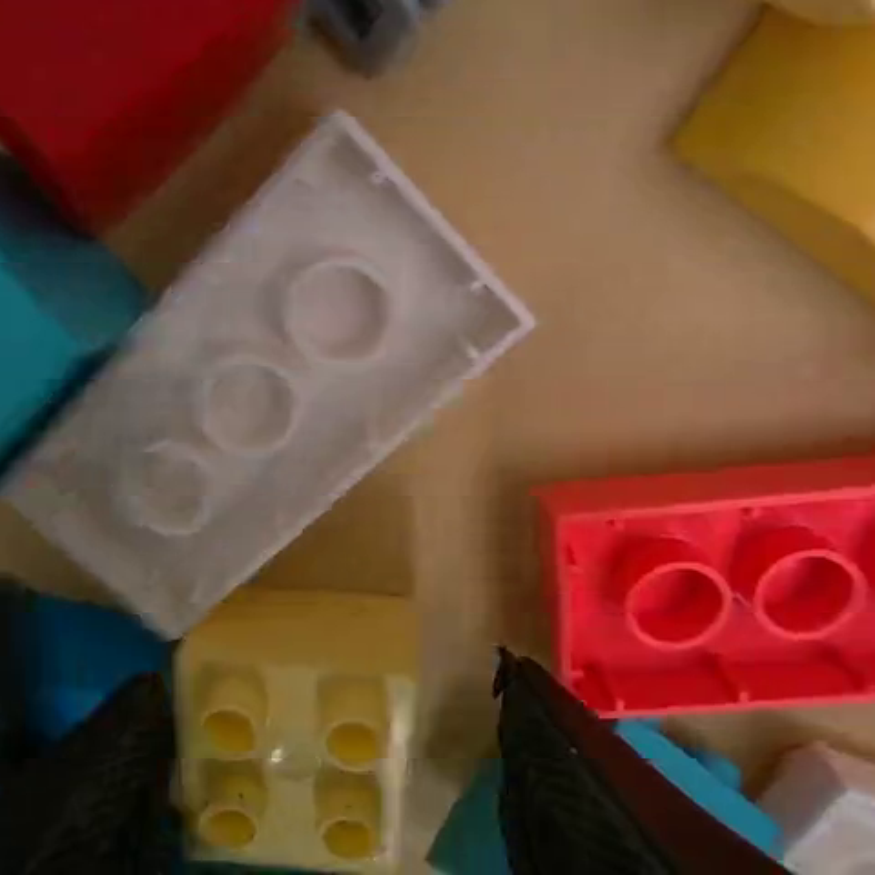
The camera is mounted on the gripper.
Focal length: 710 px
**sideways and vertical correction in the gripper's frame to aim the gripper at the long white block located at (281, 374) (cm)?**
0.7 centimeters left and 4.2 centimeters up

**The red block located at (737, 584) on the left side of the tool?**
No

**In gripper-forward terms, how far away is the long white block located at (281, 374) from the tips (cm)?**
Around 1.1 centimeters

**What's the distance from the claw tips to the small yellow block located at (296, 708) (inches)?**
Around 0.4 inches

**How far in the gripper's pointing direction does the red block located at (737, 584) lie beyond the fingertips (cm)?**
Around 0.5 centimeters

